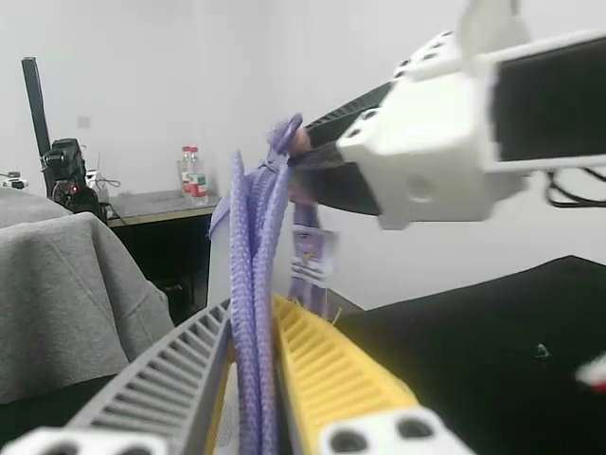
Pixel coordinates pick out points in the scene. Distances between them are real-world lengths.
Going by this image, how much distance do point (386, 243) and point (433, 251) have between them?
6.09 inches

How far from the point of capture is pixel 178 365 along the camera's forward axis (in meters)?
0.10

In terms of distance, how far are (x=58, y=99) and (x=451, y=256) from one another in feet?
5.27

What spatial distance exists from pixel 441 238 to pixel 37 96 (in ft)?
5.30

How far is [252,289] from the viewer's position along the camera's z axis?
11.9cm

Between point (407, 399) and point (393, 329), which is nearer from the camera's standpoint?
point (407, 399)

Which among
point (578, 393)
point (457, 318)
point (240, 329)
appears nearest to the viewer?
point (240, 329)

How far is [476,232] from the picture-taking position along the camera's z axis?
886 millimetres

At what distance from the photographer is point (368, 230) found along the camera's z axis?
118.9 centimetres

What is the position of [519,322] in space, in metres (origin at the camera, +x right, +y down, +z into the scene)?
(0.258, 0.115, 0.491)

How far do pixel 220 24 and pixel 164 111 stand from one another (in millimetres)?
423

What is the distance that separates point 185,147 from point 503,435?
5.676 ft

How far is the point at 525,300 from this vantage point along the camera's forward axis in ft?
1.78

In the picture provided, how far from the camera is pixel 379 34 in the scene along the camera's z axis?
1.00 meters

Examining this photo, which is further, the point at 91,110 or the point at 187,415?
the point at 91,110

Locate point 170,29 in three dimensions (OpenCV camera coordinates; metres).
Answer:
(-0.497, -0.786, 1.779)

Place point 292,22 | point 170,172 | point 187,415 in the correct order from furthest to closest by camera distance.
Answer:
1. point 170,172
2. point 292,22
3. point 187,415

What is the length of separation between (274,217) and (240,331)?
35 mm

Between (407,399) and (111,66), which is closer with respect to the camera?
(407,399)

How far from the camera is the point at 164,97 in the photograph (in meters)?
1.82

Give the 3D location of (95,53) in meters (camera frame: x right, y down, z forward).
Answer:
(-0.787, -0.671, 1.732)

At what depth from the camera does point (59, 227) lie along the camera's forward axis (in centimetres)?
51.6

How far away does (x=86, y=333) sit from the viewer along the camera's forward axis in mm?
521
